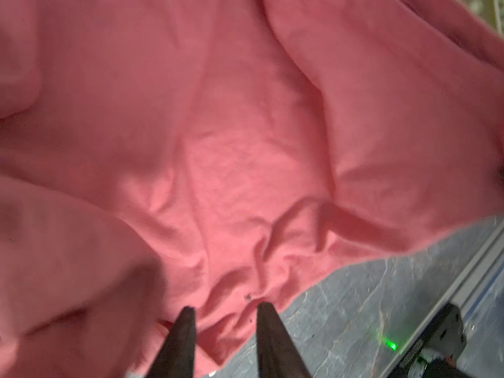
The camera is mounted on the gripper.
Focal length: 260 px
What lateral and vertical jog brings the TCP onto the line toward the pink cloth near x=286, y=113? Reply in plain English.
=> Move 0.051 metres to the right and 0.039 metres up to align with the pink cloth.
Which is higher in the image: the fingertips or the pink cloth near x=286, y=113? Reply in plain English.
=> The pink cloth near x=286, y=113 is higher in the image.
